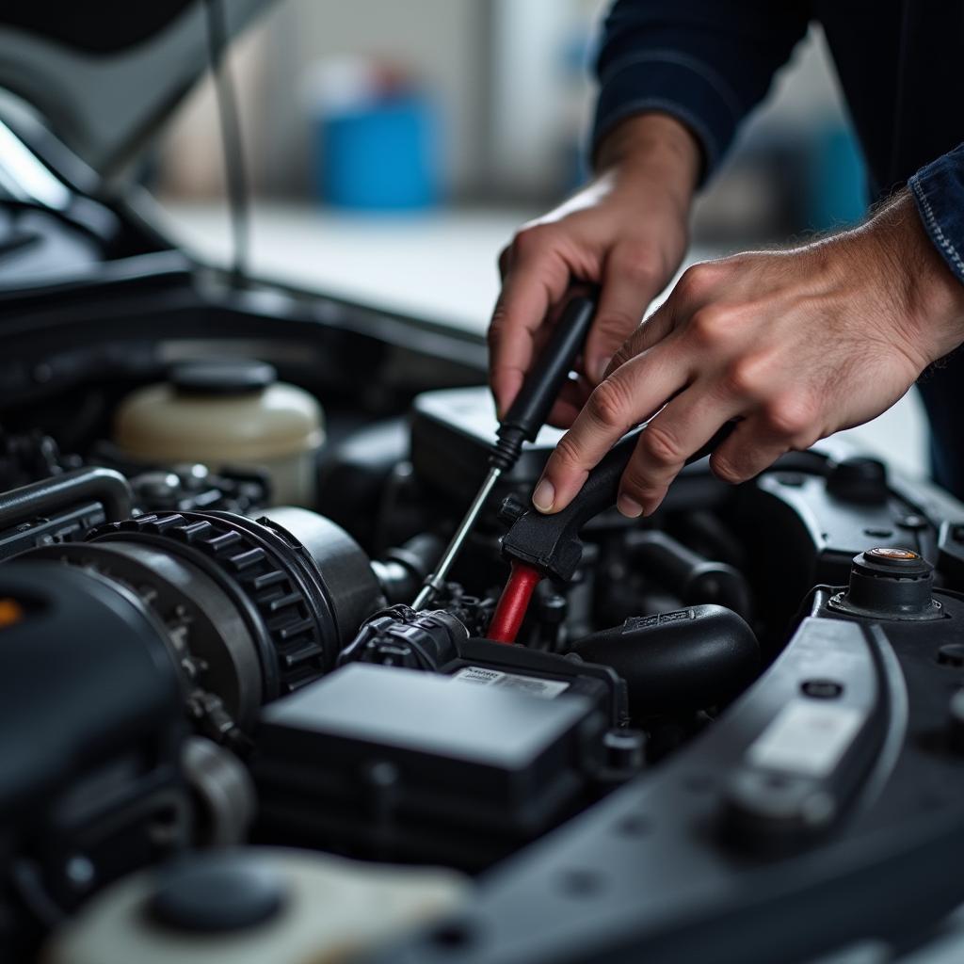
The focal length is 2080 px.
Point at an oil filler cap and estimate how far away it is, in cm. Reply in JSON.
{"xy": [216, 893], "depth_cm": 87.5}
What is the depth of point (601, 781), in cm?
100.9
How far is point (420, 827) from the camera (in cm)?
96.3
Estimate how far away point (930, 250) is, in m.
1.21
